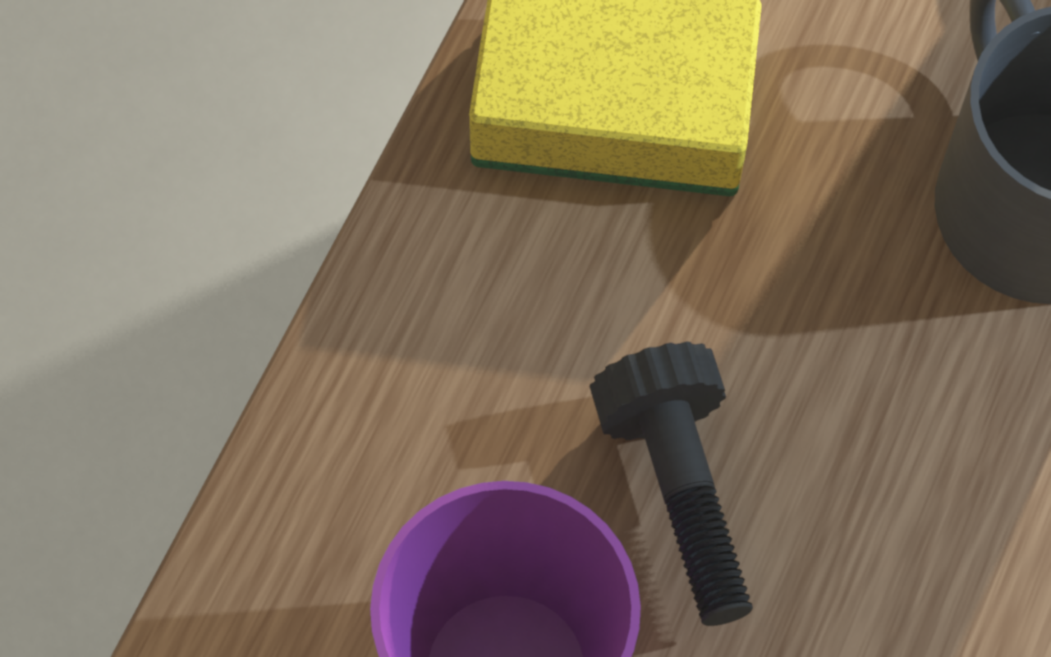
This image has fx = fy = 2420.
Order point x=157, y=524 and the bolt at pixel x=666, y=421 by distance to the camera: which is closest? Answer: bolt at pixel x=666, y=421
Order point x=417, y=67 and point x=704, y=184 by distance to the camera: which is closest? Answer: point x=704, y=184
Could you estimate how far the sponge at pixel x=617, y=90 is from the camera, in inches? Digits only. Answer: 36.7
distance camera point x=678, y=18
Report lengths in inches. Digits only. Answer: 37.2
